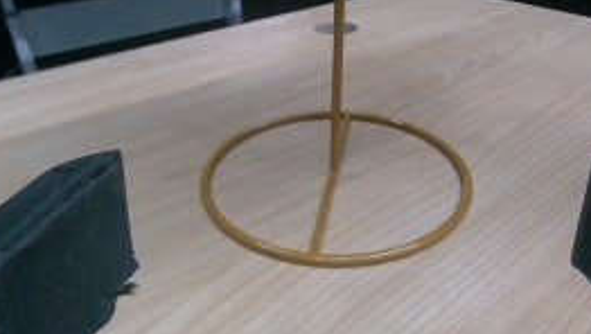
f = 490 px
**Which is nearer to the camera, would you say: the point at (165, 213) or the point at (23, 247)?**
It's the point at (23, 247).

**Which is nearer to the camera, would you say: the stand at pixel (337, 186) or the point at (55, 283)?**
It's the point at (55, 283).

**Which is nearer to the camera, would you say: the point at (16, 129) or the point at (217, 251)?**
It's the point at (217, 251).

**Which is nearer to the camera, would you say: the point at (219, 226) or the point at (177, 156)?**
It's the point at (219, 226).

